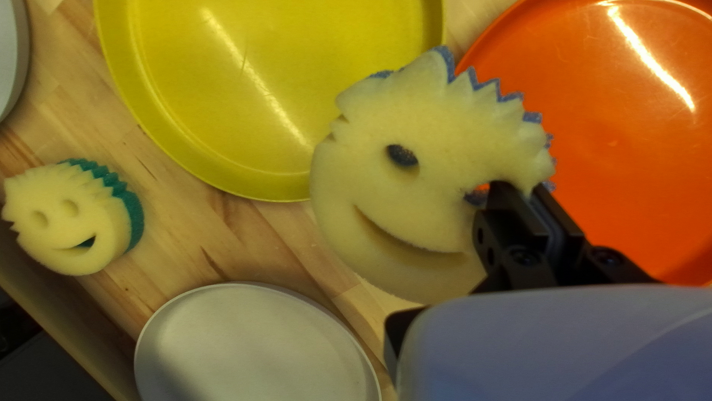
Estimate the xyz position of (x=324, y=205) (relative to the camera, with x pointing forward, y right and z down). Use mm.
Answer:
(169, -13, 0)

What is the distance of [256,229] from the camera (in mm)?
354

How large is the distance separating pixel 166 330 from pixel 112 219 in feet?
0.449

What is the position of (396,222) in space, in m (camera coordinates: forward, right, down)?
(0.162, 0.017, 0.007)

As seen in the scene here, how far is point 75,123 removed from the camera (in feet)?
1.124

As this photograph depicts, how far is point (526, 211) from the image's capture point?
0.126m

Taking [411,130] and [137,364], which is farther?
[137,364]

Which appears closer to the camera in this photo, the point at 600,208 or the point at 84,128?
the point at 600,208

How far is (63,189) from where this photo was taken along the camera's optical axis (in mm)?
322

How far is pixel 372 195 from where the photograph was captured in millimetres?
159

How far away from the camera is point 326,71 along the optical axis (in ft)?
0.978

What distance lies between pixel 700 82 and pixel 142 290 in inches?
19.47

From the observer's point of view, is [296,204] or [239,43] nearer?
[239,43]

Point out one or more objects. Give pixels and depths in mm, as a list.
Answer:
- yellow plate (244,97): 312 mm
- blue-backed sponge (438,137): 139 mm
- red plate (616,186): 299 mm

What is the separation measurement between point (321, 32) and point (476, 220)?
0.676 feet

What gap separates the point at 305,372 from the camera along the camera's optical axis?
398 millimetres

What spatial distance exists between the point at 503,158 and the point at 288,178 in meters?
0.219

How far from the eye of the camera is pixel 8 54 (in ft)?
1.067
